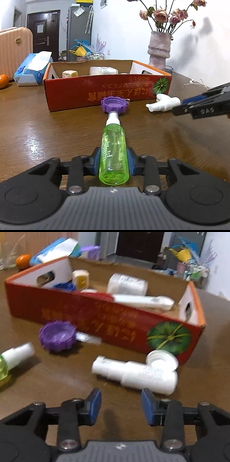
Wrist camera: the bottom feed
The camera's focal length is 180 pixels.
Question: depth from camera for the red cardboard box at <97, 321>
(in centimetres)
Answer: Approximately 24.6 cm

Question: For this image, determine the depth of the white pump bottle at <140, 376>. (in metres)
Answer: Approximately 0.192 m

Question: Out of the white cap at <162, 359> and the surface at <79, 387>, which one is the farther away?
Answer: The white cap at <162, 359>

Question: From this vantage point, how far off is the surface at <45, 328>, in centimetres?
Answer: Approximately 24.4 cm

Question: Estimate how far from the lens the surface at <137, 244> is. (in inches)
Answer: Approximately 163.5 in

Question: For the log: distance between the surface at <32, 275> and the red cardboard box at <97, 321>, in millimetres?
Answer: Approximately 195 mm

